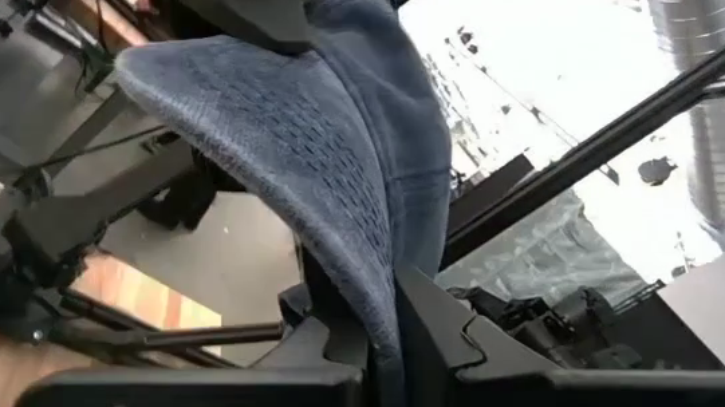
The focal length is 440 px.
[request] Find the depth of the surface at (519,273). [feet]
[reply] 7.3 feet
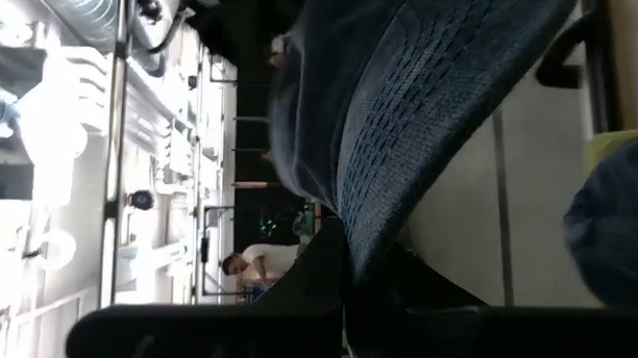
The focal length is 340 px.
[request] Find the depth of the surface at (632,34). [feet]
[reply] 1.2 feet
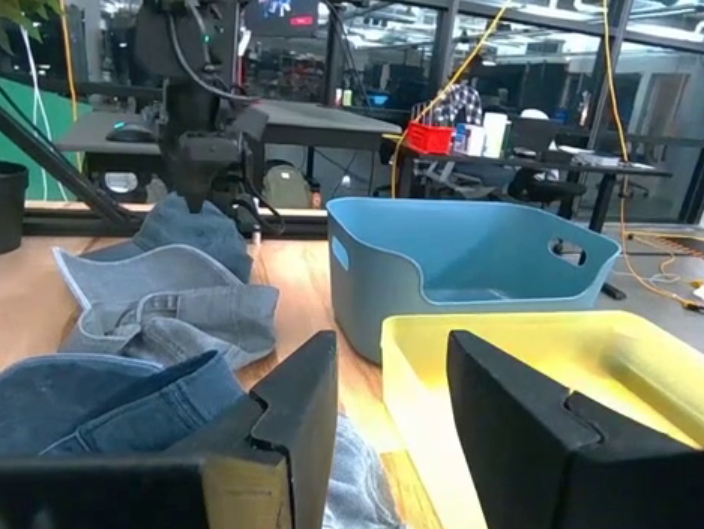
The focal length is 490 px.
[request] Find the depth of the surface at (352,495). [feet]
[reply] 0.8 feet
